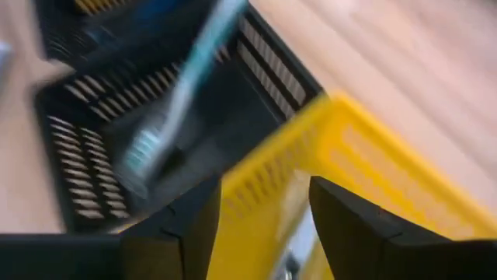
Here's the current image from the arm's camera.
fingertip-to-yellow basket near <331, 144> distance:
6cm
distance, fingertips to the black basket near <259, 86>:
11cm
